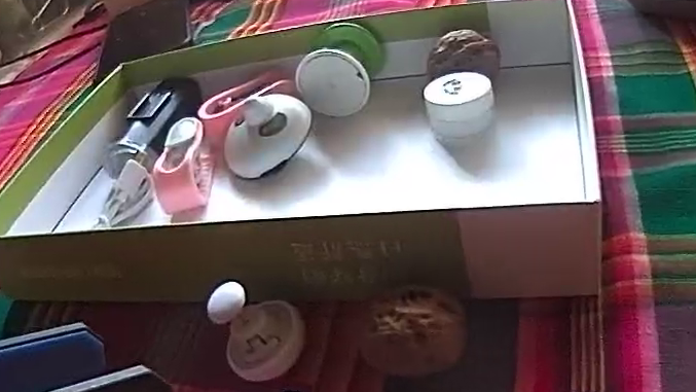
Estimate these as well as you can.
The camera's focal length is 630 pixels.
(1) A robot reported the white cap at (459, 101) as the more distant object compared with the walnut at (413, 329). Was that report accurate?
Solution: yes
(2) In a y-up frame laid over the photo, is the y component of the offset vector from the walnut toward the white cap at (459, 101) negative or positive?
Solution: positive
